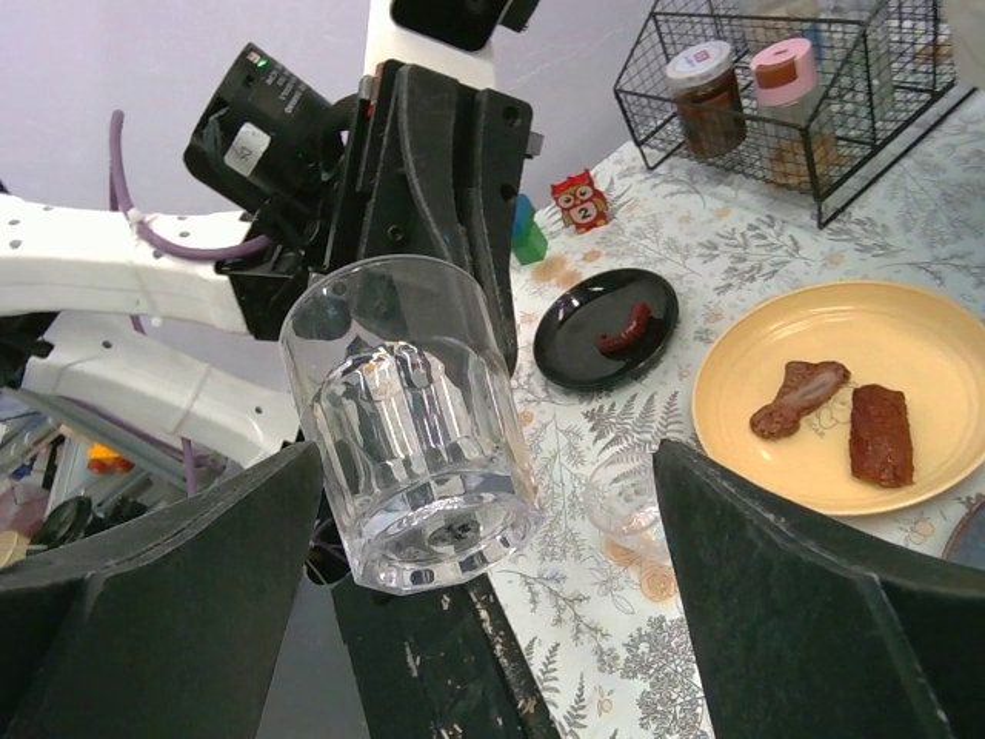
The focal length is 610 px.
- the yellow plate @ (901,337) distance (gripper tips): 43 cm
